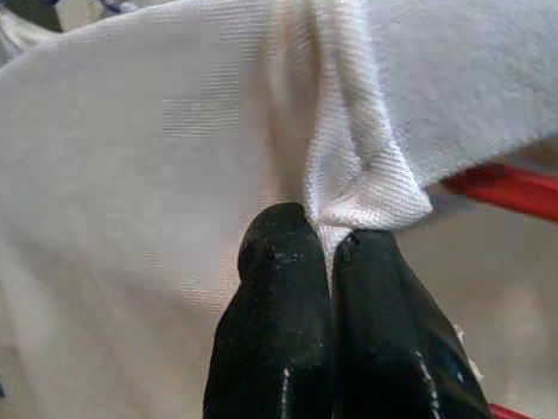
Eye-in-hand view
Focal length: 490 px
(1) Compare point <147, 261> with point <388, 227>: which one is closer to the camera?
Solution: point <388, 227>
(2) What distance is point <8, 106> from the camera at (centimetres)? Just the number.
Solution: 12.0
(3) closest to cam between point <214, 183> and point <300, 82>?
Solution: point <300, 82>
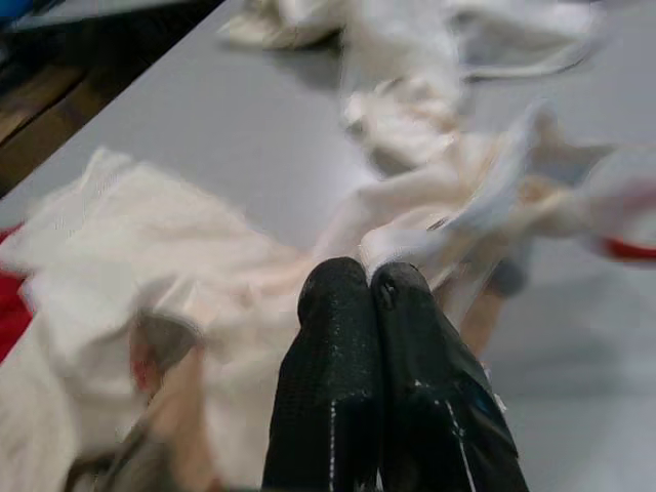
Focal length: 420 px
(4) Compare point <425, 331> with point <496, 291>: which one is closer to the camera?
Solution: point <425, 331>
(5) What distance is point <74, 300> from the camera at (centimetres)? Just the number.
Solution: 26.2
(6) closest to cam between point <423, 323> and point <37, 410>?
Solution: point <423, 323>
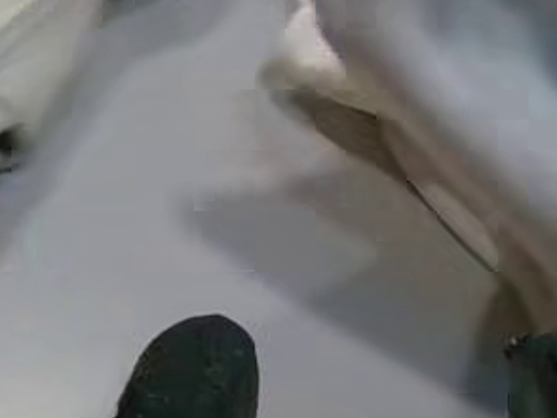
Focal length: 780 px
(7) Compare point <210, 2> with point <447, 126>: which one is closer to the camera?
Solution: point <447, 126>
(8) What distance is point <177, 168> from the camera at (centimetres)? Just the number.
Solution: 28.0
(9) closest to cam between point <179, 350> and point <94, 113>?
Solution: point <179, 350>
